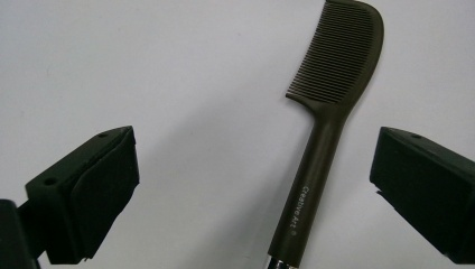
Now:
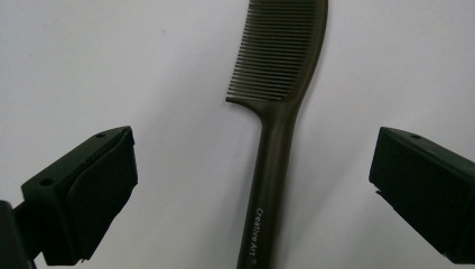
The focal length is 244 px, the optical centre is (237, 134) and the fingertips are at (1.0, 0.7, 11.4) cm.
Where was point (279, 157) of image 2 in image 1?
[326, 152]
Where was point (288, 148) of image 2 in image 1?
[335, 145]
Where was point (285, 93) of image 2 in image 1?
[340, 96]
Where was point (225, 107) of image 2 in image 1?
[283, 102]
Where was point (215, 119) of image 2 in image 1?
[271, 112]
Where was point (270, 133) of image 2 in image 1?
[321, 132]
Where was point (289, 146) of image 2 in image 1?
[336, 143]
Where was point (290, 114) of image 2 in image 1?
[342, 116]
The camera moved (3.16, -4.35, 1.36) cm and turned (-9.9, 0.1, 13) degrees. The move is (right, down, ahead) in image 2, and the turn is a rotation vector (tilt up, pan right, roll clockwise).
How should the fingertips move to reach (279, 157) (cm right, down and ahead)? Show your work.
Same point in image 1: (326, 152)
Lens distortion: small
Without the rotation = (326, 152) rotated by (9.9, -0.1, -13) degrees = (323, 89)
Shift in y = 89 - 157 = -68 px
Pixels from centre = 89 - 134 = -45 px
Depth = (focal length × move down - pixels from centre × move ahead) / shift = (244 × (-4.35) - (-45) × 1.36) / (-68) = (-1061.4 - (-61.2)) / (-68) = -1000.2 / (-68) = 14.7 cm
Right of the camera = (x - centre x) × depth / focal length = (279 - 237) × 14.7 / 244 = 2.5 cm
Down from the camera = (y - centre y) × depth / focal length = (157 - 134) × 14.7 / 244 = 1.4 cm
From the fingertips = (right, down, depth) - fingertips = (2.5, 1.4, 14.7) - (1.0, 0.7, 11.4) = (1.5, 0.7, 3.3) cm
Would closing now pinch that exact spot? no
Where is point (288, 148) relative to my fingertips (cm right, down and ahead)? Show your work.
Same point in image 1: (335, 145)
Lens distortion: small
Without the rotation = (335, 145) rotated by (9.9, -0.1, -13) degrees = (331, 80)
Shift in y = 80 - 148 = -68 px
Pixels from centre = 80 - 134 = -54 px
Depth = (focal length × move down - pixels from centre × move ahead) / shift = (244 × (-4.35) - (-54) × 1.36) / (-68) = (-1061.4 - (-73.44)) / (-68) = -987.96 / (-68) = 14.5 cm
Right of the camera = (x - centre x) × depth / focal length = (288 - 237) × 14.5 / 244 = 3.0 cm
Down from the camera = (y - centre y) × depth / focal length = (148 - 134) × 14.5 / 244 = 0.8 cm
From the fingertips = (right, down, depth) - fingertips = (3.0, 0.8, 14.5) - (1.0, 0.7, 11.4) = (2.0, 0.1, 3.1) cm
Would closing now pinch that exact spot? no
